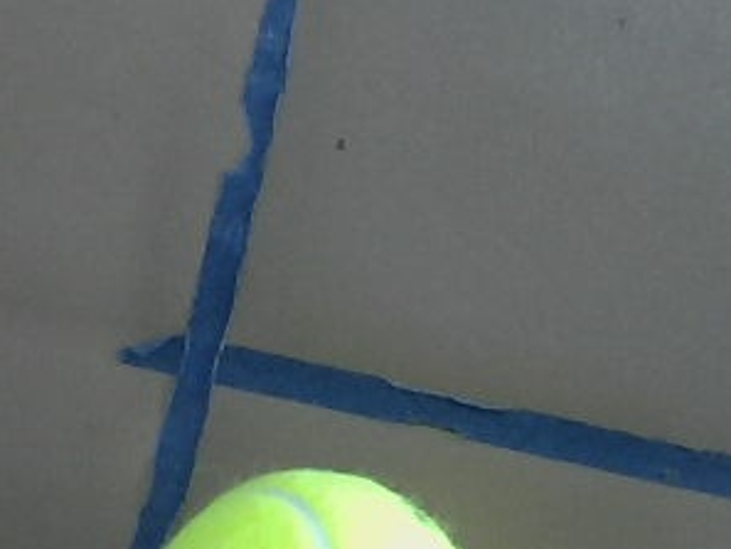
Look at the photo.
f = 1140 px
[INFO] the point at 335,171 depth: 11.0 inches
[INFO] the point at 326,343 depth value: 10.8 inches
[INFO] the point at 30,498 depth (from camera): 11.0 inches
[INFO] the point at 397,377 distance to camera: 10.7 inches
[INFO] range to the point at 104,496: 10.9 inches
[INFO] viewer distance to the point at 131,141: 11.2 inches
